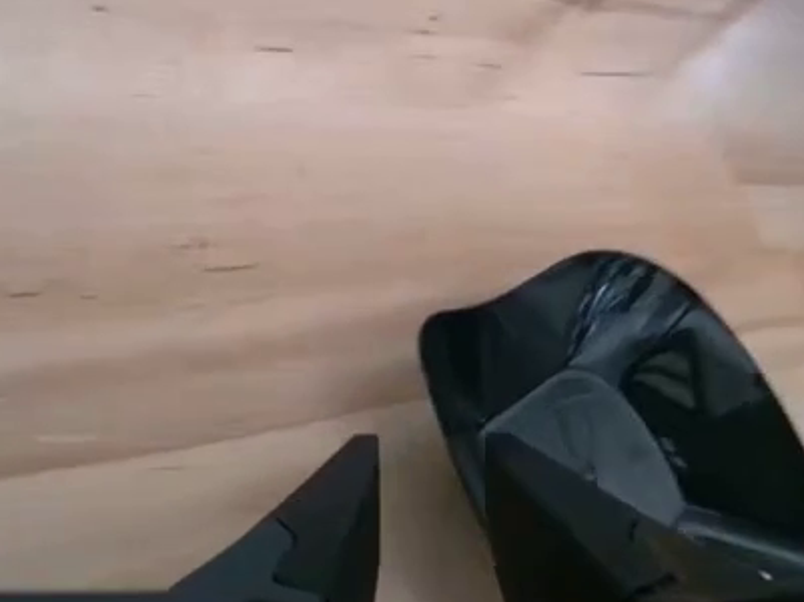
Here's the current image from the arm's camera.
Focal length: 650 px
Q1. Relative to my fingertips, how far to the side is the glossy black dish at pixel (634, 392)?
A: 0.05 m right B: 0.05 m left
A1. A

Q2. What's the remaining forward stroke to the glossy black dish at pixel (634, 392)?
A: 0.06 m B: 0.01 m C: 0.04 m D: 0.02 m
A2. C

